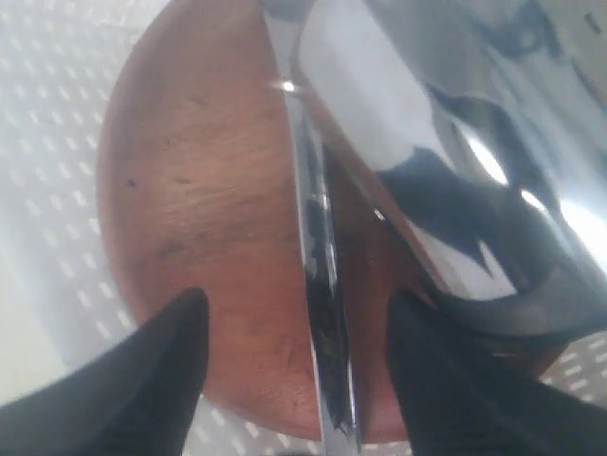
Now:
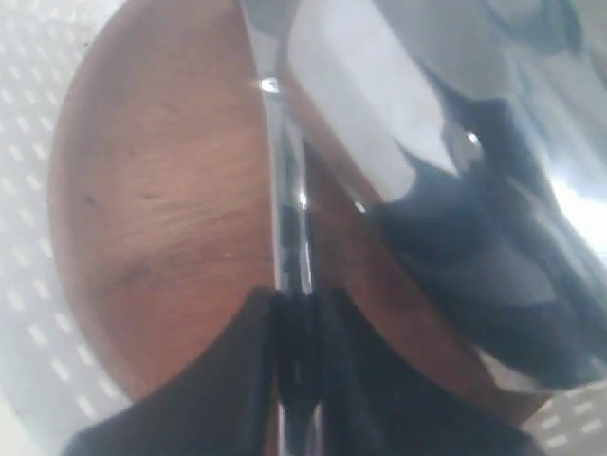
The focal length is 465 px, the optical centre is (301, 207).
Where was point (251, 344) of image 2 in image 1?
on the gripper
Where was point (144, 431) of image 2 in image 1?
on the gripper
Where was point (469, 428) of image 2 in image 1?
on the gripper
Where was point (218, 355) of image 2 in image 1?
on the gripper
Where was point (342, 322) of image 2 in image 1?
on the gripper
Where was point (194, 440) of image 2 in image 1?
on the gripper
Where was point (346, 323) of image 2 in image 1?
on the gripper
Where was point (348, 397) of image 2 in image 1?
on the gripper
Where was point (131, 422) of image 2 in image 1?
on the gripper
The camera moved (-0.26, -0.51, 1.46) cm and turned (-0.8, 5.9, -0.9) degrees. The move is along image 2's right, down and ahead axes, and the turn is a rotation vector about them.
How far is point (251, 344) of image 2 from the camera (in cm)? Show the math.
Same point in image 1: it moves with the camera, so can't triangulate
Estimated depth ~ 8.6 cm
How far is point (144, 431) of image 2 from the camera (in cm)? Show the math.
Same point in image 1: it moves with the camera, so can't triangulate
Estimated depth ~ 5.5 cm
